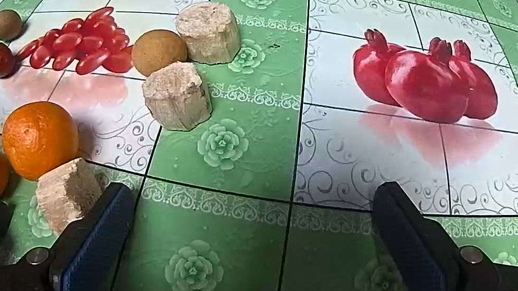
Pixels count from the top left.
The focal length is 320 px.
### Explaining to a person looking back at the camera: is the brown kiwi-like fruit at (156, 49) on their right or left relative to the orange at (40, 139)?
left

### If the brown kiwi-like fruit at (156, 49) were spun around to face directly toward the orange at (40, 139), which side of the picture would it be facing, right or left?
left

